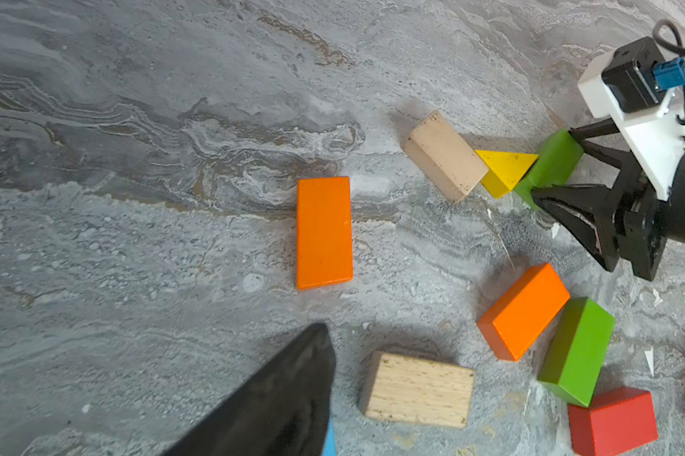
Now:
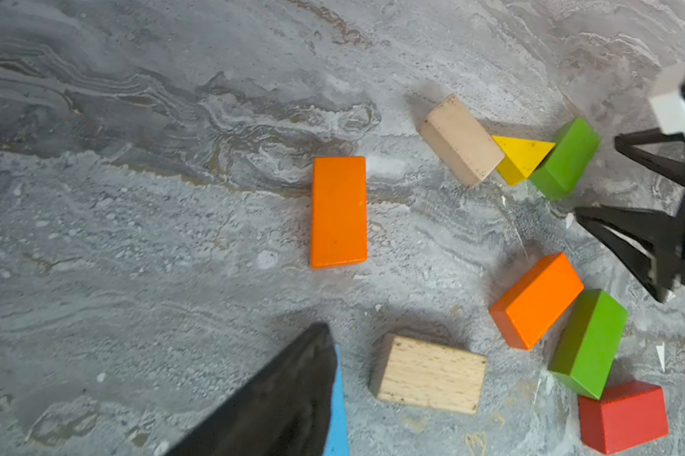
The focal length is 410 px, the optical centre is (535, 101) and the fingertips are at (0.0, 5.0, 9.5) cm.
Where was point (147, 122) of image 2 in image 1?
[130, 150]
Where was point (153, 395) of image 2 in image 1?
[139, 424]
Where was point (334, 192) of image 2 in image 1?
[319, 212]
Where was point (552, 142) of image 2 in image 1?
[536, 154]
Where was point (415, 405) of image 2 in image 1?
[404, 421]
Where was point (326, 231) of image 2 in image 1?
[312, 251]
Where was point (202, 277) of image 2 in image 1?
[188, 303]
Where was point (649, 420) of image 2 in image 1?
[639, 425]
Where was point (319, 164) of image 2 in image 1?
[303, 185]
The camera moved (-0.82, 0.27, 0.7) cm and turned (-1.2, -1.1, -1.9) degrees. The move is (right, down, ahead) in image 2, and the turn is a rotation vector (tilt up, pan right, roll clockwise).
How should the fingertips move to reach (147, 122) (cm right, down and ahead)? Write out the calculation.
Same point in image 1: (130, 150)
Lens distortion: small
Without the rotation = (130, 150) rotated by (1.2, 1.1, 1.9) degrees = (145, 127)
Parallax in y = 127 - 122 = 5 px, too small to triangulate
Depth ~ 23.3 cm
Right of the camera = (x - centre x) * depth / focal length = (147 - 535) * 23.3 / 410 = -22.0 cm
Down from the camera = (y - centre y) * depth / focal length = (122 - 101) * 23.3 / 410 = 1.2 cm
Offset = (right, down, depth) - fingertips = (-22.0, 1.2, 23.3) - (0.0, 5.0, 9.5) = (-22.0, -3.8, 13.8) cm
Would closing now pinch that exact spot? no
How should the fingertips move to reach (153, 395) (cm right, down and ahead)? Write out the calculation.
Same point in image 1: (139, 424)
Lens distortion: small
Without the rotation = (139, 424) rotated by (1.2, 1.1, 1.9) degrees = (150, 392)
Parallax in x = 150 - 153 = -3 px, too small to triangulate
Depth ~ 19.8 cm
Right of the camera ~ -18.6 cm
Down from the camera ~ 13.4 cm
Offset = (right, down, depth) - fingertips = (-18.6, 13.4, 19.8) - (0.0, 5.0, 9.5) = (-18.6, 8.4, 10.3) cm
Would closing now pinch that exact spot? no
